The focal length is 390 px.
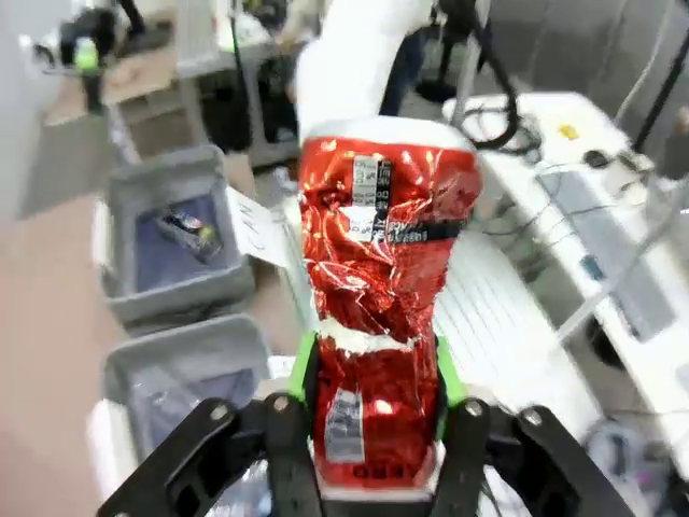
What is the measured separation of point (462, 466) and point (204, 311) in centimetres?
52.9

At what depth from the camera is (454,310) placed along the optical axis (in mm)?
755

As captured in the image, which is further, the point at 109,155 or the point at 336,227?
the point at 109,155

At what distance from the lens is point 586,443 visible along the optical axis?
1.849ft

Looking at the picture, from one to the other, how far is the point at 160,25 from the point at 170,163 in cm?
180.6

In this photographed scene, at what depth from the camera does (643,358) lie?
562 millimetres

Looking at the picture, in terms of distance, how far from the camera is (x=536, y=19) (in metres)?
2.031

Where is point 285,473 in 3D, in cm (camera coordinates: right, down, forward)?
(-1.4, 5.0, 8.4)

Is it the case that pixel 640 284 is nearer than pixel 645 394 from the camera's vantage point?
No

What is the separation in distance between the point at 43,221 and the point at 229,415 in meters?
0.871

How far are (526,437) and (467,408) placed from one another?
20mm

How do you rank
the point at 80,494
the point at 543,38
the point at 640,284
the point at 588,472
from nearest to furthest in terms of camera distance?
the point at 588,472
the point at 80,494
the point at 640,284
the point at 543,38

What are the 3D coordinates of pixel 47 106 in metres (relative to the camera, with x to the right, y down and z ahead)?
(-2.538, -1.354, 2.444)

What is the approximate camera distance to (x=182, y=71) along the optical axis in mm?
1444

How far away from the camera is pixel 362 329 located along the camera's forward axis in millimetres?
114

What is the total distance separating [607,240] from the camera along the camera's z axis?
724 mm

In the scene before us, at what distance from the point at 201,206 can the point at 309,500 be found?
0.689 metres

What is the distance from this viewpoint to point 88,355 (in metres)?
0.519

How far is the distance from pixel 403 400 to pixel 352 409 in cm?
1.7

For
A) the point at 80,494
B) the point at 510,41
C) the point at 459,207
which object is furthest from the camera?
the point at 510,41

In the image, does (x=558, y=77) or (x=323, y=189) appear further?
(x=558, y=77)

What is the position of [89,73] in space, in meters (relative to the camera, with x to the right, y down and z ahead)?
(-0.346, -0.259, 0.405)

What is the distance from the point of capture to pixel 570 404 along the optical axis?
635 millimetres
